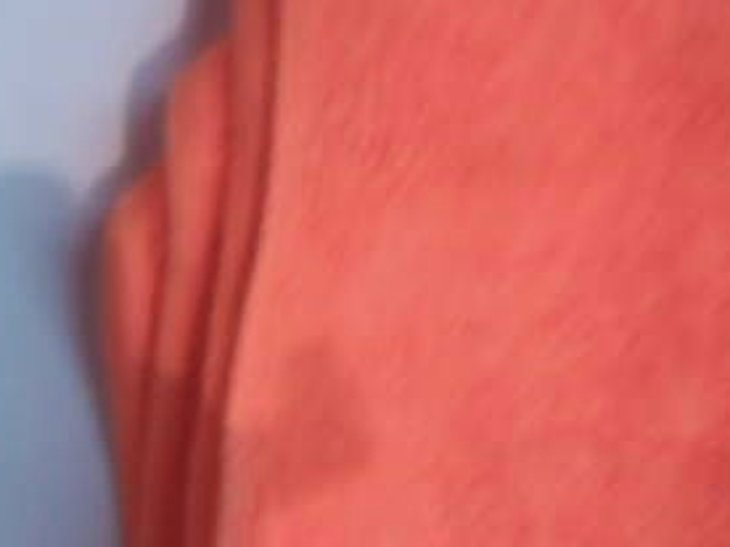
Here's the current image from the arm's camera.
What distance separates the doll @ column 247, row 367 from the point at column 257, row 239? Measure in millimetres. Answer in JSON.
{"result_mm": null}
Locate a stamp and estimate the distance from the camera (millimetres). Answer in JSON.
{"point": null, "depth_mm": null}
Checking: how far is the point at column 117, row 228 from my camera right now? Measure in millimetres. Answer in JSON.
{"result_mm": 159}
